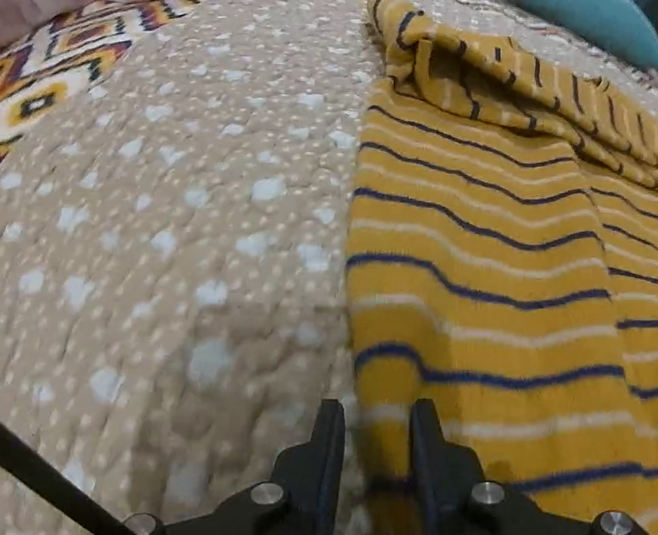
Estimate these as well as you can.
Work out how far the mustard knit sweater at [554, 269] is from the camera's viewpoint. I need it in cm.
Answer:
approximately 17.9 cm
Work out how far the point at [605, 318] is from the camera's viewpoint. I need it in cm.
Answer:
approximately 14.6 cm
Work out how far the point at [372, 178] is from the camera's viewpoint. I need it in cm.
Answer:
approximately 19.7 cm
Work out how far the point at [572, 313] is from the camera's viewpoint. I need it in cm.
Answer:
approximately 15.6 cm
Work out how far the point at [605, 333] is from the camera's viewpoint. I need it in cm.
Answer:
approximately 14.2 cm
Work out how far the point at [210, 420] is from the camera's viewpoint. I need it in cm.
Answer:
approximately 11.8 cm
